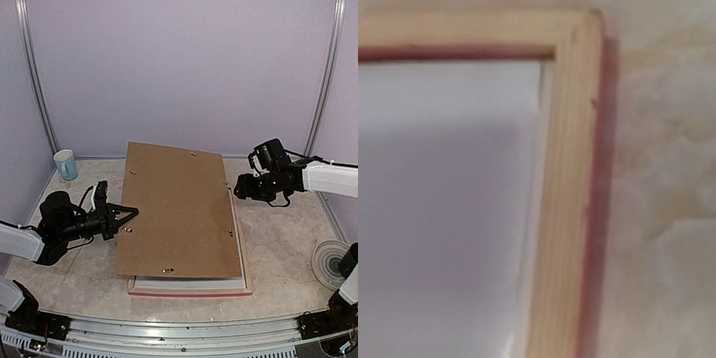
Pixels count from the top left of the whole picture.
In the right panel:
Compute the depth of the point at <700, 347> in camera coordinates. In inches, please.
It's roughly 8 in from the lens.
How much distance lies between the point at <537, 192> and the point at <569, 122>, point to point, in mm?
Looks like 27 mm.
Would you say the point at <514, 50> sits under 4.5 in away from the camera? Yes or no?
No
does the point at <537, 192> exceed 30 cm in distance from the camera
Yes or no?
No
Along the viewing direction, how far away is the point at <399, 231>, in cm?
About 23 cm from the camera.
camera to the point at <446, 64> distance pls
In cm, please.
That's 23 cm.
